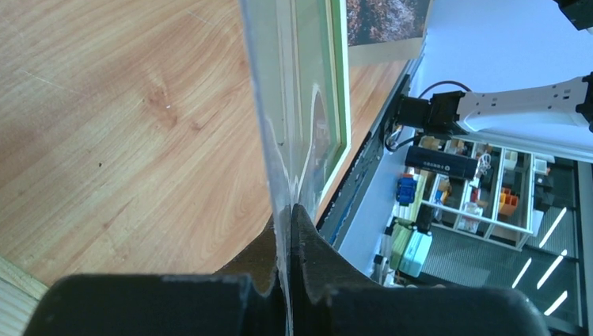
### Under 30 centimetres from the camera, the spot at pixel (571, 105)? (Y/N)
N.

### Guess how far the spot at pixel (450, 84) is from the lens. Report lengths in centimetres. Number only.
98.5

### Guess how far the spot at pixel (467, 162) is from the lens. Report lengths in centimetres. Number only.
98.5

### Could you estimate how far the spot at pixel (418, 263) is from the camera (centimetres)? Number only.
356.5

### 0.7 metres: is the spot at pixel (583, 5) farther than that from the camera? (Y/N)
N.

